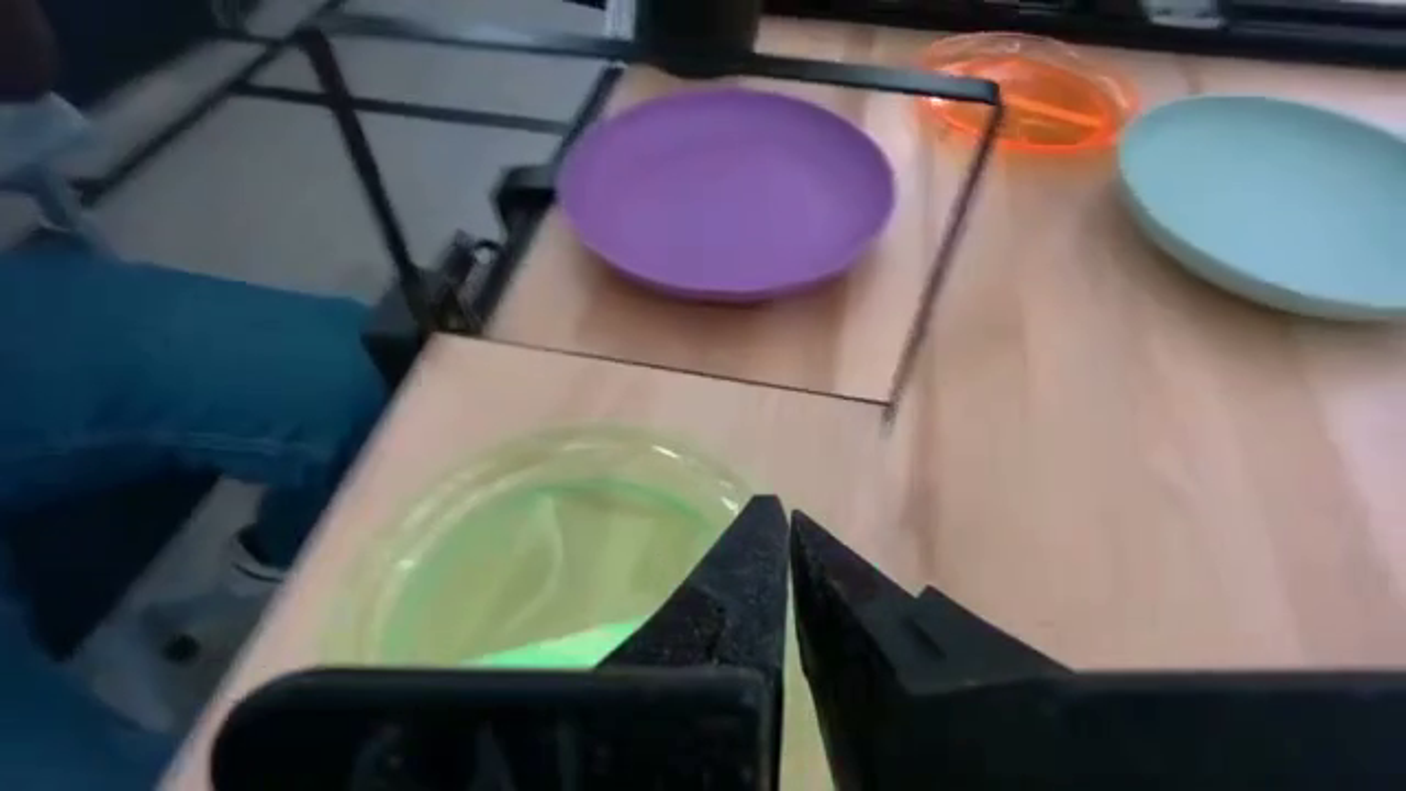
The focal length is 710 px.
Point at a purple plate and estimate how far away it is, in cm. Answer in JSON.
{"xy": [726, 187], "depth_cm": 44.5}
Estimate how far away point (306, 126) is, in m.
1.906
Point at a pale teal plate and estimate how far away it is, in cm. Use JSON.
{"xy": [1262, 176], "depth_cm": 43.9}
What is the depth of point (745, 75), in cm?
53.1
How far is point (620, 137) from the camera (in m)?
0.455
